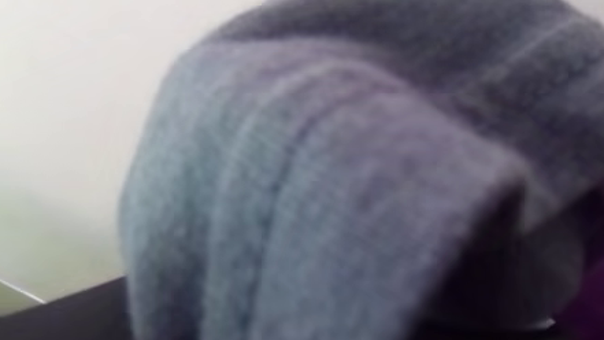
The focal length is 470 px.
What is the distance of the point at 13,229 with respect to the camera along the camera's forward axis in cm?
79.4

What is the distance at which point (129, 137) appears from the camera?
54.6 centimetres

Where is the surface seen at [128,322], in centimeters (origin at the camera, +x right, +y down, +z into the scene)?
(-2.2, 2.0, 5.5)

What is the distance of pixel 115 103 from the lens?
0.50 metres

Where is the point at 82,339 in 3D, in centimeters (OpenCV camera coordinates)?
(-2.4, 2.0, 4.7)

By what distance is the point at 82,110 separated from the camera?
0.51 metres

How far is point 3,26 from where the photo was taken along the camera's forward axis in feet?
1.35

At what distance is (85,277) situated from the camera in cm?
92.8

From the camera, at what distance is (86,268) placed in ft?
2.88

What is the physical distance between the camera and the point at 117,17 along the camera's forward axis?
1.327 ft

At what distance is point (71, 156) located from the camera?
1.922 ft

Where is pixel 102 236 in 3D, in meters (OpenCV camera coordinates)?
(-0.343, 0.119, 0.760)
